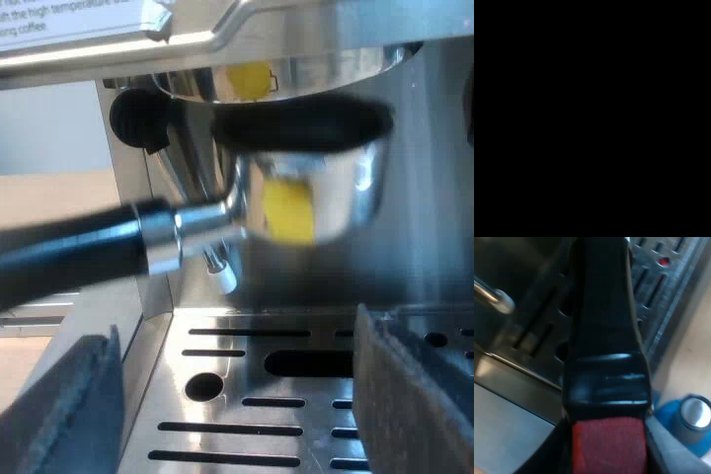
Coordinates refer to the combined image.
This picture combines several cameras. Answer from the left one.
[request] From this vantage point, how far off is the espresso machine at [454, 227]?
[1] 5.9 in [2] 11.7 in
[reply] 2
[request] The slotted drip tray at [297, 395] and the long black handle at [50, 257]: which of them is farther from the lens?
[1] the slotted drip tray [2] the long black handle
[reply] 1
[request] Tell me the distance between the camera and the spot at pixel [55, 309].
[1] 17.5 in [2] 9.9 in
[reply] 1
[request] Along the viewing direction, how far away is the spot at pixel [108, 94]?
[1] 19.2 in [2] 11.3 in [3] 32.7 in
[reply] 2
[request] How far back from the lens is the spot at pixel [466, 318]?
[1] 12.0 in [2] 23.1 in [3] 6.2 in
[reply] 1
[request] Depth to the spot at pixel [372, 278], please.
[1] 98.1 in [2] 24.8 in [3] 49.3 in [4] 12.5 in
[reply] 4
[request] Which one is closer up, the spot at pixel [163, 304] or the spot at pixel [413, 113]?
[1] the spot at pixel [413, 113] [2] the spot at pixel [163, 304]
[reply] 1
